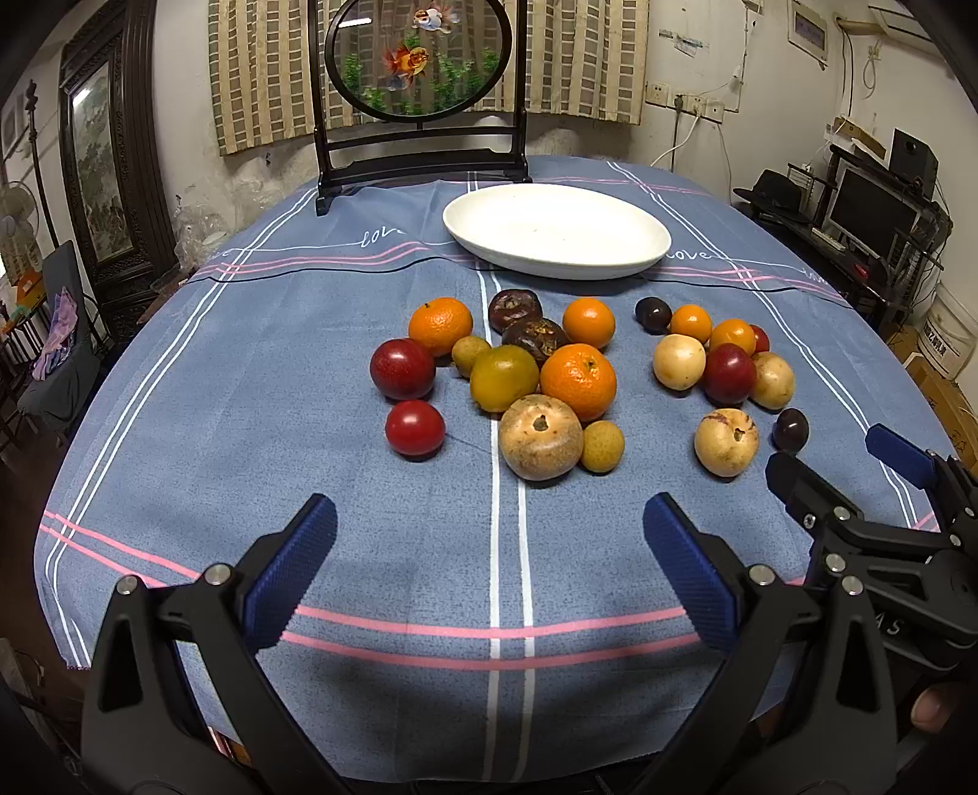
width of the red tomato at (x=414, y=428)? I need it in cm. I'd say 3.3 centimeters.
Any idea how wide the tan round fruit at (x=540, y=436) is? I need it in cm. Just about 4.3 centimeters.
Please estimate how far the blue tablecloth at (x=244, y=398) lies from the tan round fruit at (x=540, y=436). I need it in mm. Straight line: 212 millimeters.
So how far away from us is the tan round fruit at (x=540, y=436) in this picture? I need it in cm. That's 18.3 centimeters.
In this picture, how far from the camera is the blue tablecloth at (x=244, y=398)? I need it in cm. It's roughly 23.4 centimeters from the lens.
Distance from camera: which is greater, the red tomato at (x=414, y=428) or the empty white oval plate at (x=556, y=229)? The empty white oval plate, I'd say.
